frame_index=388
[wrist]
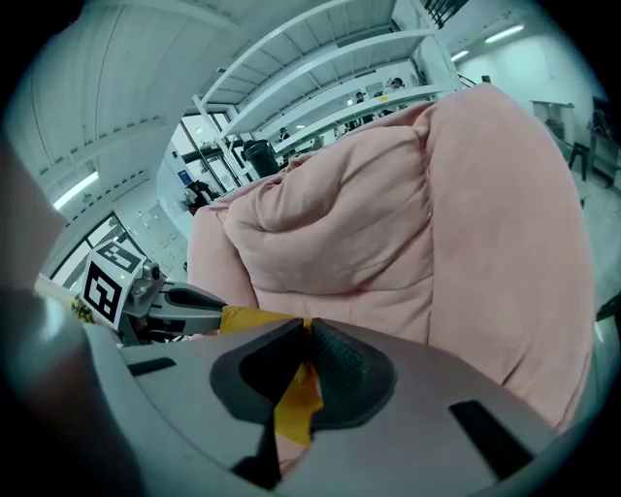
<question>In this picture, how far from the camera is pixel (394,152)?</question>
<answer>13.3 centimeters.</answer>
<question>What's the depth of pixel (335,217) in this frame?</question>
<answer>17.7 centimeters.</answer>
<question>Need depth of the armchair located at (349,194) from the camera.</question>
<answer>16.2 centimeters.</answer>
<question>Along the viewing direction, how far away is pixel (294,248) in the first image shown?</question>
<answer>21.7 centimeters.</answer>
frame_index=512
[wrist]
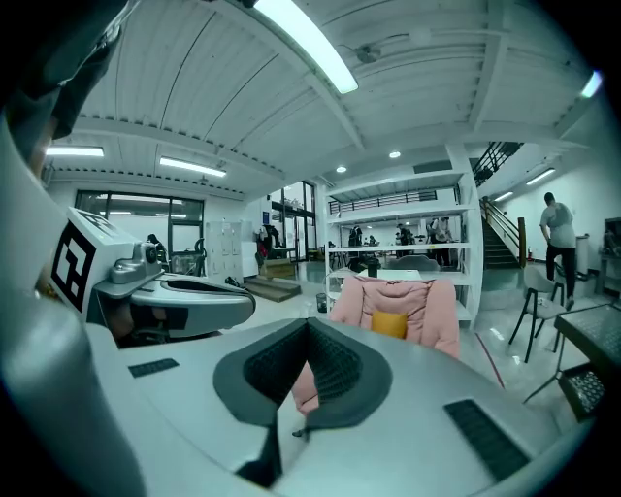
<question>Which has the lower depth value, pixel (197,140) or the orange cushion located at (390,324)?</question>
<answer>The orange cushion located at (390,324).</answer>
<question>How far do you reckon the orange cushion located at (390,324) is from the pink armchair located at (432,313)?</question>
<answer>22.4 centimeters.</answer>
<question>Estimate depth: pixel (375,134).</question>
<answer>209.6 centimeters.</answer>
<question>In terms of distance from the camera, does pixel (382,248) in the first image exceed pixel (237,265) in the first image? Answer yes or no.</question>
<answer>No.</answer>
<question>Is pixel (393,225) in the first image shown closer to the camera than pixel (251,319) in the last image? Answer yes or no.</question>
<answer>Yes.</answer>
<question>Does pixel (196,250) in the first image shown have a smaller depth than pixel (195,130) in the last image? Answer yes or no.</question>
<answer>Yes.</answer>
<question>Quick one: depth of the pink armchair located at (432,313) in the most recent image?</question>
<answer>57.1 centimeters.</answer>
